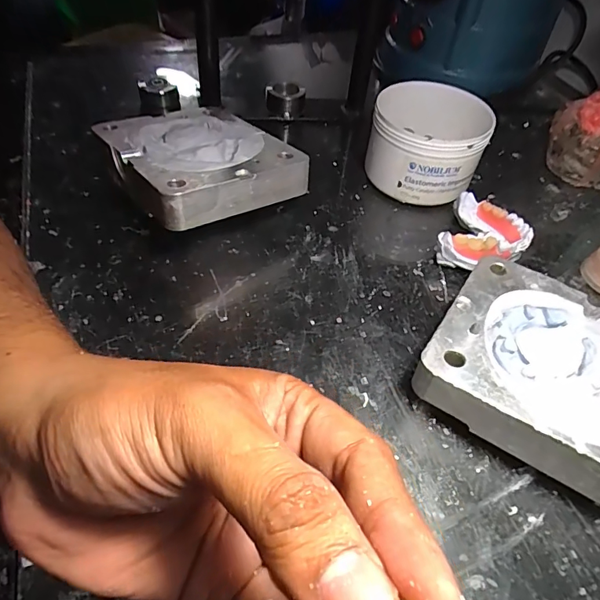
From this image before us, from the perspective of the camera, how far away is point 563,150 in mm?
390

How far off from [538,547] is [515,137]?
1.240ft

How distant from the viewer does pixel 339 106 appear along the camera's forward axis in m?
0.443

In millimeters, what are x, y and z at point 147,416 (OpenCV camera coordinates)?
(-39, 30, 117)

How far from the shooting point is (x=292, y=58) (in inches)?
21.23

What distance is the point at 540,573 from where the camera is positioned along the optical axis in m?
0.204

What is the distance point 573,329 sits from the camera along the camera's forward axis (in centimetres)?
25.0

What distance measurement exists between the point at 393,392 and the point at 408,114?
0.241 metres

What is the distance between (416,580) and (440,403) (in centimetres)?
15.8

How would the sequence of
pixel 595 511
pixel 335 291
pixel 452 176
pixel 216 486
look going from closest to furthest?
pixel 216 486 → pixel 595 511 → pixel 335 291 → pixel 452 176

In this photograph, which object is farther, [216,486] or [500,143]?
[500,143]

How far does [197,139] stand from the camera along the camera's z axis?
12.51 inches

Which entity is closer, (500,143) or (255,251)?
(255,251)

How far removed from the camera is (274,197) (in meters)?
0.306

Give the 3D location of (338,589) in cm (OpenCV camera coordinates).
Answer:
(0.7, 5.6, 8.7)

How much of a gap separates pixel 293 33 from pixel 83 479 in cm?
61.1

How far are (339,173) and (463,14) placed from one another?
194mm

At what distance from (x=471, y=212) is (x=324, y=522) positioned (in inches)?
11.39

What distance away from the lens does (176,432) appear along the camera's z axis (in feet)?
0.368

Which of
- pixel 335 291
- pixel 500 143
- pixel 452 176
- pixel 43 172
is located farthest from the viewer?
pixel 500 143

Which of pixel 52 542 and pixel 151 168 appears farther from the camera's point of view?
pixel 151 168

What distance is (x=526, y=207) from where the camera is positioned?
37.9 centimetres

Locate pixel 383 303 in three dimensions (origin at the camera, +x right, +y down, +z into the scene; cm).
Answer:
(5.5, 0.2, 29.7)
